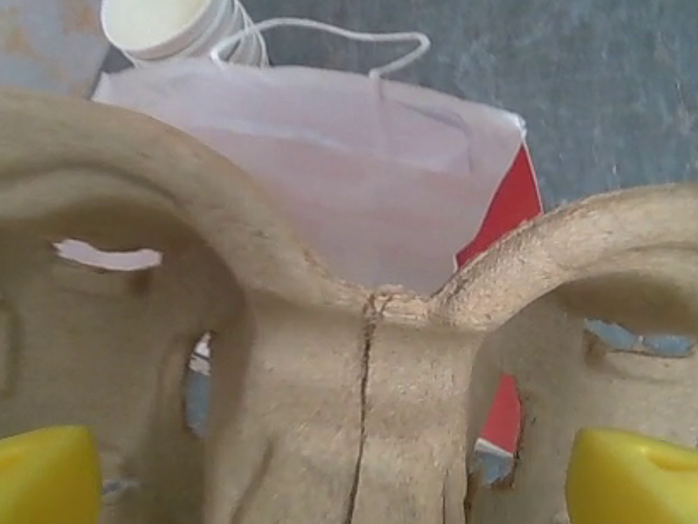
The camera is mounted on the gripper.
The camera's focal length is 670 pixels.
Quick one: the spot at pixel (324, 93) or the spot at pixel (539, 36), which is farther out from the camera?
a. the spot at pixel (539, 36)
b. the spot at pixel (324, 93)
a. the spot at pixel (539, 36)

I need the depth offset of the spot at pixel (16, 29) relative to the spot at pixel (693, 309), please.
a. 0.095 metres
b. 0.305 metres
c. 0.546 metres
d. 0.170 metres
c. 0.546 metres

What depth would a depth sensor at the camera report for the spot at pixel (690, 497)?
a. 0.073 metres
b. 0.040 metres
a. 0.073 metres

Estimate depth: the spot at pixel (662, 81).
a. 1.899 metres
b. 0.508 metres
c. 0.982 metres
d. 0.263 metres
b. 0.508 metres

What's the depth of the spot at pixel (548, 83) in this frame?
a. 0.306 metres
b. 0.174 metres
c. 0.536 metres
c. 0.536 metres

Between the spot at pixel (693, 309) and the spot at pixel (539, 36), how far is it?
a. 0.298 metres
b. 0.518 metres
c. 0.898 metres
b. 0.518 metres

